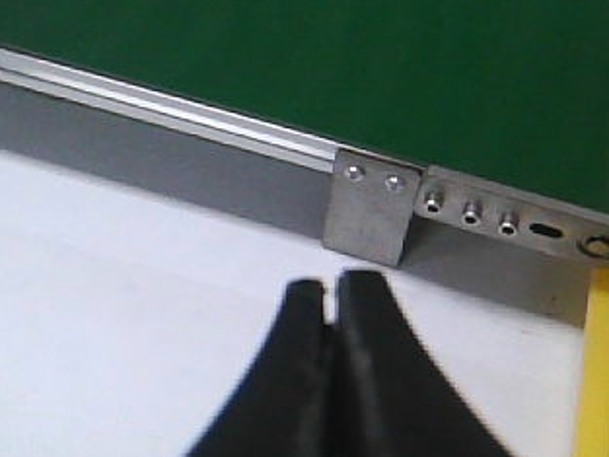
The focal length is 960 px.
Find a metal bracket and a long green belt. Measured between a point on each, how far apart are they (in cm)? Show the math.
Metal bracket: at (370, 187), depth ≈ 36.3 cm
Long green belt: at (316, 22), depth ≈ 39.2 cm
Gap across the image ≈ 6.8 cm
Depth gap = 39.2 - 36.3 = 2.9 cm
Total distance = sqrt(gap across the image^2 + depth gap^2) = sqrt(6.8^2 + 2.9^2) = 7.4 cm
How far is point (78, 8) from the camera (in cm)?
38.6
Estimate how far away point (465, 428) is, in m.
0.079
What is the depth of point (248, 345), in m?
0.376
